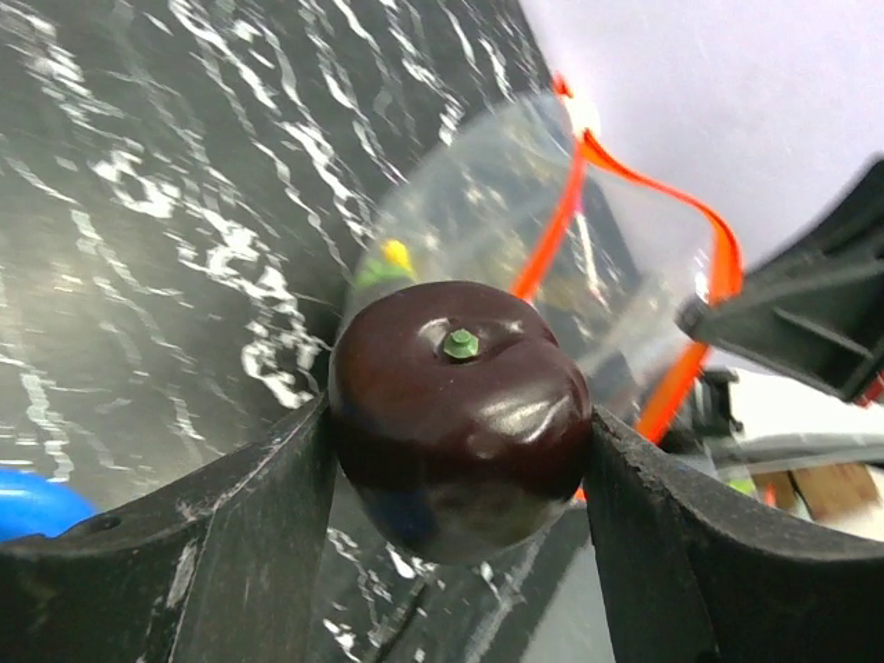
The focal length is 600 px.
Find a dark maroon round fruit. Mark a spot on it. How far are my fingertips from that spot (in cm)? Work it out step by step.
Where the fingertips would meet: at (457, 412), depth ≈ 14.9 cm
Dark maroon round fruit: at (457, 420), depth ≈ 11.4 cm
Forward = object depth - fingertip depth = 11.4 - 14.9 = -3.5 cm
Right of the fingertips ≈ 0.0 cm
Down from the fingertips ≈ -0.3 cm
Distance = sqrt(forward^2 + right^2 + down^2) = sqrt((-3.5)^2 + 0.0^2 + (-0.3)^2) = 3.5 cm
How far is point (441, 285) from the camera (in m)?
0.146
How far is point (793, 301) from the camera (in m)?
0.249
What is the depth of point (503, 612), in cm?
50.0
